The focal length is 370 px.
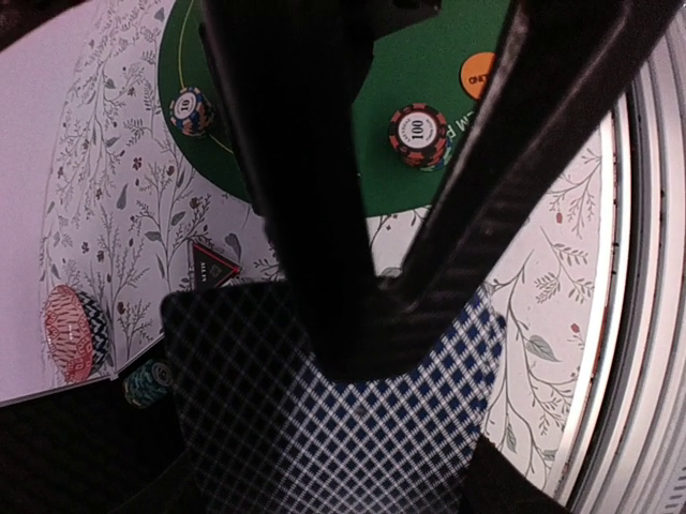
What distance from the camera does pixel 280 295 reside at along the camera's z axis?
0.066 m

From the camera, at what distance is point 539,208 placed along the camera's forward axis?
0.254m

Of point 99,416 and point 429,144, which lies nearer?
point 429,144

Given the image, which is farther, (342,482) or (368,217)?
(368,217)

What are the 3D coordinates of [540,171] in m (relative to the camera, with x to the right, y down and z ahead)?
(0.024, -0.010, 0.039)

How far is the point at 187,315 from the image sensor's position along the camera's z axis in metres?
0.063

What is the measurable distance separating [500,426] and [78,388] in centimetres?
39.8

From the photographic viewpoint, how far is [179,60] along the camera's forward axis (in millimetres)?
360

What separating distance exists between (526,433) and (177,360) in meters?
0.292

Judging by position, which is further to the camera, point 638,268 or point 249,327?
point 638,268

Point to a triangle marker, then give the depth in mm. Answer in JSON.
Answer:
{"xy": [212, 262], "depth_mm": 333}

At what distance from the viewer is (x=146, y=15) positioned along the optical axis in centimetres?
39.1

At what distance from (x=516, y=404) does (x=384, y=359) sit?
0.267 meters

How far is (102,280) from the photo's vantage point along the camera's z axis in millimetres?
390

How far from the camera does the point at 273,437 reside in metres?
0.067

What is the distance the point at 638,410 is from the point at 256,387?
32.8 cm

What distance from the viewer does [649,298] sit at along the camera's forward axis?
0.728ft

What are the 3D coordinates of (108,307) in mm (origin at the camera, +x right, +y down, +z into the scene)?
(-284, 69, 385)
